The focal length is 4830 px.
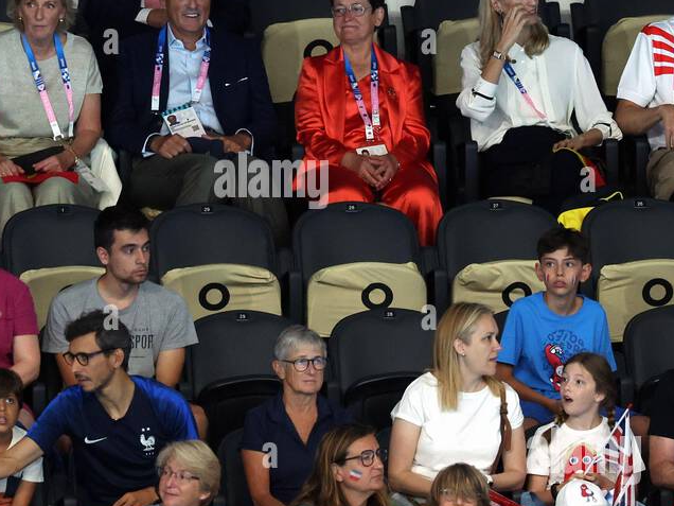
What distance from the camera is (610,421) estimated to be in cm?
1391

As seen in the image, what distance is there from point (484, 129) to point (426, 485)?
346cm

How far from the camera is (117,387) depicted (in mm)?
13565

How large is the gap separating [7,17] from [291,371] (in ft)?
14.6

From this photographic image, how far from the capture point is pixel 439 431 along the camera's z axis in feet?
45.2

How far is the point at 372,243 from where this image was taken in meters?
15.6

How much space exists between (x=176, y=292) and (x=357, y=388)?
29.3 inches

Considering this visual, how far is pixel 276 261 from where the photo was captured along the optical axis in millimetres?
15632

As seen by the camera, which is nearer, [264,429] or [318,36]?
[264,429]

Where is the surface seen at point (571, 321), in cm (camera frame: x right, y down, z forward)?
(71, 21, 1461)

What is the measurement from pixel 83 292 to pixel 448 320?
4.52 feet

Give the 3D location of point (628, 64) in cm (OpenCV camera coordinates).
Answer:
(104, -67, 1722)

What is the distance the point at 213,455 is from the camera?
1292 centimetres

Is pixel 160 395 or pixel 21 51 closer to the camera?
pixel 160 395

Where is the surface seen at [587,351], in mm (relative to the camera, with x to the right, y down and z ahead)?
(736, 289, 14200)

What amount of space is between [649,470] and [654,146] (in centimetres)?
328

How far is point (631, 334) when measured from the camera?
14.8 meters

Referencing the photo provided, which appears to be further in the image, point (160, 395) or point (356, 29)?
point (356, 29)

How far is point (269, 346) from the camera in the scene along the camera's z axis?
14.6 m

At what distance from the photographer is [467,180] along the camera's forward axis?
16.7m

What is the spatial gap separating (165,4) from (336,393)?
10.1ft
